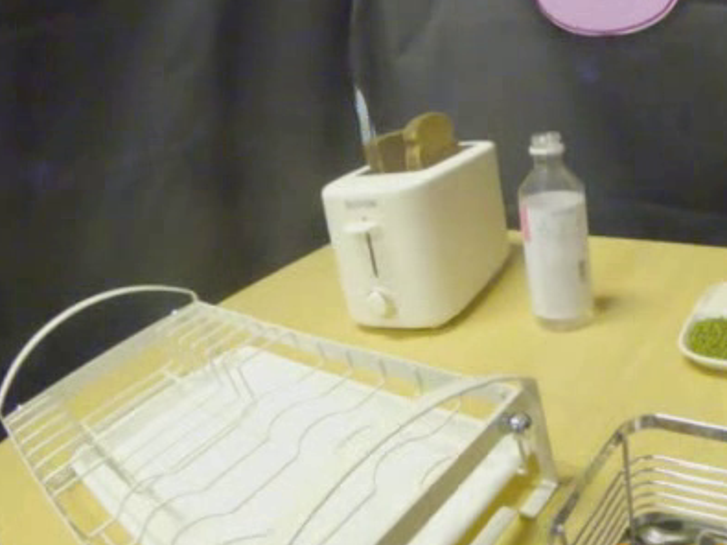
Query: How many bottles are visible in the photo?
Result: There is one bottle visible in the photo.
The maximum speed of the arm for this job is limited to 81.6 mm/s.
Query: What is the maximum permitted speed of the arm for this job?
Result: The maximum permitted speed of the arm is 81.6 mm/s.
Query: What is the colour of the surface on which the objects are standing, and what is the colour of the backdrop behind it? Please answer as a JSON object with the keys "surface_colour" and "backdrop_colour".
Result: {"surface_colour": "yellow", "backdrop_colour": "black"}
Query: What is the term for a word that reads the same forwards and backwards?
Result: A palindrome
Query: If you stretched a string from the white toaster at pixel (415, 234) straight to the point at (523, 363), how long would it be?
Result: 0.161 m
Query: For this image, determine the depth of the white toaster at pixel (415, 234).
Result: 0.538 m
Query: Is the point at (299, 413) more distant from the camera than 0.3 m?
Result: yep
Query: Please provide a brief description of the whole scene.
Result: Several kitchen items are arranged on a table in front of a dark backdrop. A pale wire rack occupies the foreground beside a metal wire basket, while a toaster holding slices of bread stands behind them near a bottle. At the right edge, a white dish containing something green is partly visible.
